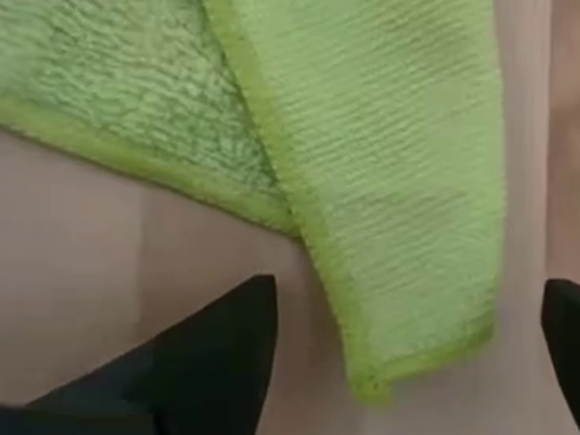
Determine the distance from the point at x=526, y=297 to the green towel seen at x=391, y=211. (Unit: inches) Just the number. 1.7
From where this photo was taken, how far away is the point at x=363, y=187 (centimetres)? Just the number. 10.7
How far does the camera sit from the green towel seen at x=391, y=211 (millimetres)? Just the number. 108
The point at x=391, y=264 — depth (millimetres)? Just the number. 108
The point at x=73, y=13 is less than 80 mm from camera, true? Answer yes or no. no
